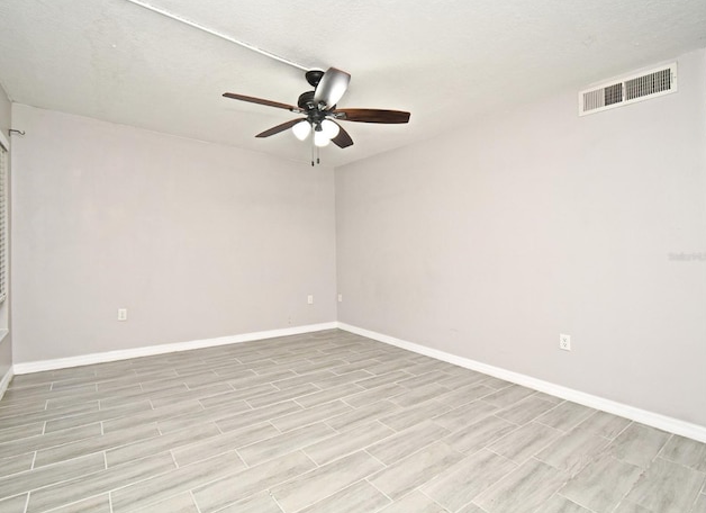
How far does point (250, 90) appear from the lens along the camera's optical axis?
9.40ft

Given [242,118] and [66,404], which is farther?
[242,118]

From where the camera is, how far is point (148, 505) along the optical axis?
5.23ft

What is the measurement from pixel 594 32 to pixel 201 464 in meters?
3.37

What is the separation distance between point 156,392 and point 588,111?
4.13 meters

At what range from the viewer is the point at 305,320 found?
5167mm

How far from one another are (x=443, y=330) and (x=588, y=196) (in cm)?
190

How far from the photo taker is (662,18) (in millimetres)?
1967

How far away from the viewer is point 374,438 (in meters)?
2.20

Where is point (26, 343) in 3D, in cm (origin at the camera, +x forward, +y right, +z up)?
(332, -312, -83)

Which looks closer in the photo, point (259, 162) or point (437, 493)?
point (437, 493)

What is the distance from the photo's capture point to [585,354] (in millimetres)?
2738

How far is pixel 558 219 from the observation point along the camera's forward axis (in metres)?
2.89

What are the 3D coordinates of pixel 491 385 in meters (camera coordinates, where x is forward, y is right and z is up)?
(3.10, 1.23, -1.14)

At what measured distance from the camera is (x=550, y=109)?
2942 millimetres

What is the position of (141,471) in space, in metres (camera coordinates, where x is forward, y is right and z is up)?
(1.84, -1.12, -1.14)

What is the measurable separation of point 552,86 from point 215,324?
14.1 ft

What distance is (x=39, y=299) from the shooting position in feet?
11.1

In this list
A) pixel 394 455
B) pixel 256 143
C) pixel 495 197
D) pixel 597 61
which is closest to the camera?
pixel 394 455

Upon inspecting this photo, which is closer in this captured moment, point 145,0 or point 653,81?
point 145,0

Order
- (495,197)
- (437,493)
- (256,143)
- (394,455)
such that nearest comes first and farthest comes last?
(437,493) < (394,455) < (495,197) < (256,143)

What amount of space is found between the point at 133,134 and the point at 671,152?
4.81m

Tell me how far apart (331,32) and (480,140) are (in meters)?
1.97
